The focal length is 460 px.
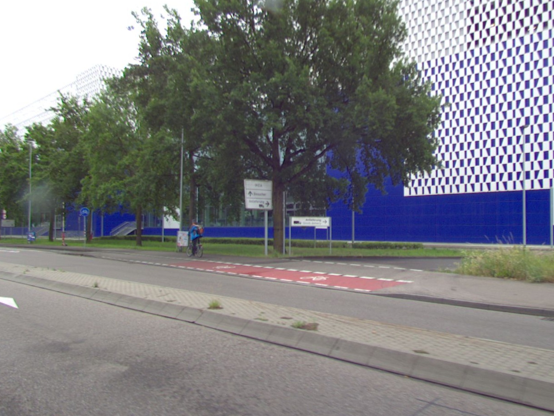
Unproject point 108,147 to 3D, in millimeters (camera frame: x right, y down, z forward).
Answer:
(-15162, -5309, 42469)

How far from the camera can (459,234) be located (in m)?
41.4

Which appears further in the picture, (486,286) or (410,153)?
(410,153)

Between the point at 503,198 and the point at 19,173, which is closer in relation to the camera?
the point at 503,198

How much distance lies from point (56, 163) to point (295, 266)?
140 feet

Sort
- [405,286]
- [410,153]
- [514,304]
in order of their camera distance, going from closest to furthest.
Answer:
[514,304] → [405,286] → [410,153]

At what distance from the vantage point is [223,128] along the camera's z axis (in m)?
21.4

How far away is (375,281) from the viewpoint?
13.9m

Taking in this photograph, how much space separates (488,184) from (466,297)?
109 ft

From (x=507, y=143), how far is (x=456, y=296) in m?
33.4

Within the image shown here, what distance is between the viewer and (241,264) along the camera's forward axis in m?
20.7

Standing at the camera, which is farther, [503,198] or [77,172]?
[77,172]

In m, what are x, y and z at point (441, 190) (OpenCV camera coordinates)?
(15.81, -1.65, 42.79)

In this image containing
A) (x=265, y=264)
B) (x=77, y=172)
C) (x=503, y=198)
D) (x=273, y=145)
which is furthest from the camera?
(x=77, y=172)

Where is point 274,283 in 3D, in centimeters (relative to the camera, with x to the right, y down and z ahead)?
(-5, 226, 1395)

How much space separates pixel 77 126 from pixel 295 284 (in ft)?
134

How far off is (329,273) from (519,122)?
1198 inches

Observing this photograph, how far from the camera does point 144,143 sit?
38.9 metres

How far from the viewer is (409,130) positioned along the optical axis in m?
22.1

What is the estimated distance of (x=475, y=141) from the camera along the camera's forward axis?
40.7m

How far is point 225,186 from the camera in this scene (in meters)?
29.3

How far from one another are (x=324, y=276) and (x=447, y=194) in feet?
101

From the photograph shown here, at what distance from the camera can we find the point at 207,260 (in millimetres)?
23545
